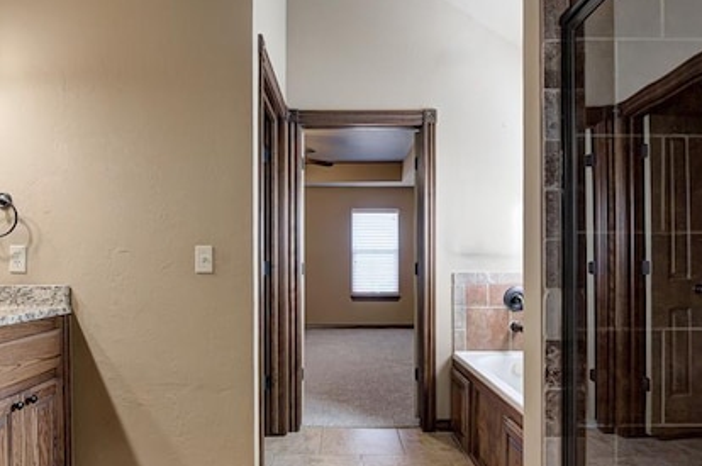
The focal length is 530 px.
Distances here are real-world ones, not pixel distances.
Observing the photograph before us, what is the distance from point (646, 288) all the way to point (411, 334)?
22.6ft

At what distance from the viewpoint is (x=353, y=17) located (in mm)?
3647

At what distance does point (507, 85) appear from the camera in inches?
142

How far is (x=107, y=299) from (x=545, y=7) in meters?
1.98

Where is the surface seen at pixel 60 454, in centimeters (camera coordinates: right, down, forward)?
(-120, 92, 208)

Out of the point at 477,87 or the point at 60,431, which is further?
the point at 477,87

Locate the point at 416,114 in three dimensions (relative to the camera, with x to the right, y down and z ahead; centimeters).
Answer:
(43, -78, 357)

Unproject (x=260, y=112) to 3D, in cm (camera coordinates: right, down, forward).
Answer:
(-43, -56, 251)

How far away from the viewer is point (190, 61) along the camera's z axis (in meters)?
2.27

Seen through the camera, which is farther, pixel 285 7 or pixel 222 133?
pixel 285 7

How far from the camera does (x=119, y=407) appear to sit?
2169 mm

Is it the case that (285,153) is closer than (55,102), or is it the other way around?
(55,102)

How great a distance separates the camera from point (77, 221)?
7.31 feet

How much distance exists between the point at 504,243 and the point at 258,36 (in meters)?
2.04

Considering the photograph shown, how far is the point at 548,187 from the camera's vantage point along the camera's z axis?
1.69 metres

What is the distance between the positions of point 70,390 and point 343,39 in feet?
8.84

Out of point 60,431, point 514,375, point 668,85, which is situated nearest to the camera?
point 668,85

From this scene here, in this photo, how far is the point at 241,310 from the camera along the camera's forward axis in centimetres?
219

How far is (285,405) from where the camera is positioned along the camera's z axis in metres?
3.29

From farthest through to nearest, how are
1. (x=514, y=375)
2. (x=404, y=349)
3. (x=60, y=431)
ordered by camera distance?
(x=404, y=349) > (x=514, y=375) > (x=60, y=431)

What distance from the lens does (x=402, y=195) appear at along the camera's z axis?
9105 mm

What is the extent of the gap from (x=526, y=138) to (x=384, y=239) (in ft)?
24.2

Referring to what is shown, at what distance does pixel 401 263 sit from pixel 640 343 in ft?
25.0
